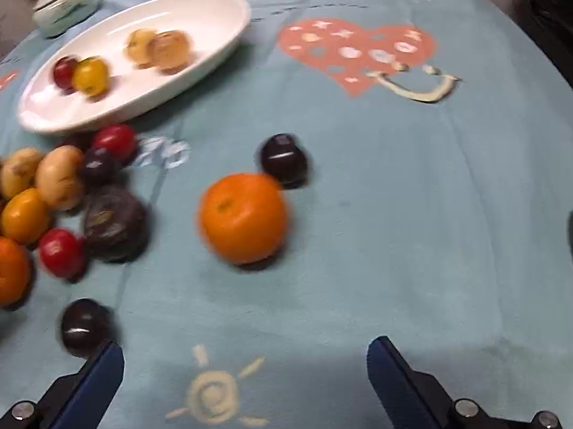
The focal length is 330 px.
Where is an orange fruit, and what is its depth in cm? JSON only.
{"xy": [243, 217], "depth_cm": 14.1}
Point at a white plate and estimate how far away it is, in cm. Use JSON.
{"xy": [213, 20], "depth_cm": 28.9}
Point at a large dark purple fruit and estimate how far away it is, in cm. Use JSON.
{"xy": [115, 215], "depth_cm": 17.4}
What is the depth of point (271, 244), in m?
0.149
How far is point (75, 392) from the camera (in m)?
0.076
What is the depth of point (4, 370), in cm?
16.1
